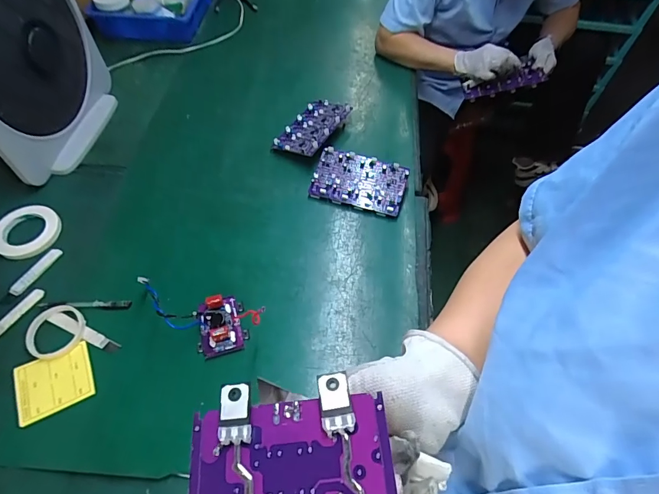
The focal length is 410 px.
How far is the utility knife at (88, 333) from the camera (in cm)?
68.0
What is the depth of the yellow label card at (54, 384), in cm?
63.6
